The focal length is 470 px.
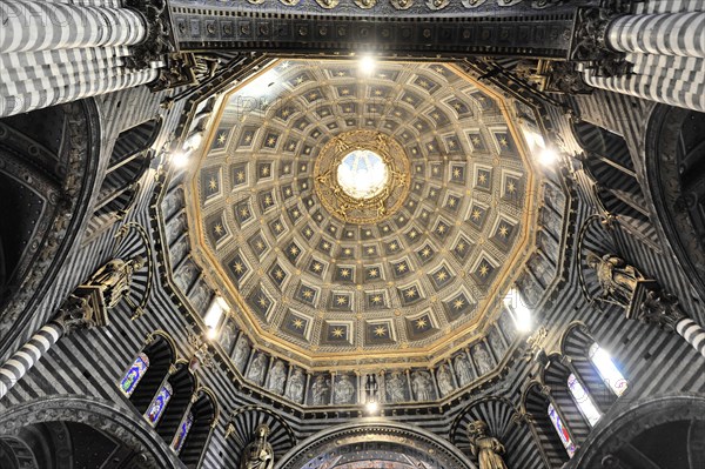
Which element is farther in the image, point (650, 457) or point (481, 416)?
point (481, 416)

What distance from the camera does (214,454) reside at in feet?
63.2

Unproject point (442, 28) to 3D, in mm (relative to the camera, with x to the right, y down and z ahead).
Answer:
(2889, -6610, 15094)

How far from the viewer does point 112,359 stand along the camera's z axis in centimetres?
1662

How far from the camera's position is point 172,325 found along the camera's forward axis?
20.2 meters

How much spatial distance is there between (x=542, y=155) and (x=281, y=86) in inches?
538

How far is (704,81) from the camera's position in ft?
30.5

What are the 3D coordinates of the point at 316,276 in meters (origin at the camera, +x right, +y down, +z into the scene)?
(-2.29, 2.70, 29.97)

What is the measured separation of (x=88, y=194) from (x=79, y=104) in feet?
8.55

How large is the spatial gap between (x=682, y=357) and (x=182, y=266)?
19.9 meters

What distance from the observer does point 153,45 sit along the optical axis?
41.7 feet

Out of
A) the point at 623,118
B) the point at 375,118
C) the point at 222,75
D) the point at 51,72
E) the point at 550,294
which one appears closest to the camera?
the point at 51,72

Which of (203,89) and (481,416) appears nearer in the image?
(203,89)

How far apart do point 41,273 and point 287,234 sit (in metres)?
17.3

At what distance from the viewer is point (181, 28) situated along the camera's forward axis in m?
14.1

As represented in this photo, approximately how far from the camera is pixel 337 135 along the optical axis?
101 feet

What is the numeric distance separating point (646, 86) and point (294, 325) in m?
21.1

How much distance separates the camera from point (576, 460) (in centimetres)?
1609

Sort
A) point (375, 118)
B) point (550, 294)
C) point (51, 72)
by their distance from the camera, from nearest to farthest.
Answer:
point (51, 72) → point (550, 294) → point (375, 118)

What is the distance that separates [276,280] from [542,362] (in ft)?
50.8

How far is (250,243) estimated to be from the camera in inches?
1095

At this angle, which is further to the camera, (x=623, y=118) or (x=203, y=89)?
(x=203, y=89)

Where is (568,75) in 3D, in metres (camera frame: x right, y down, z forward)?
(6.61, -4.87, 14.41)
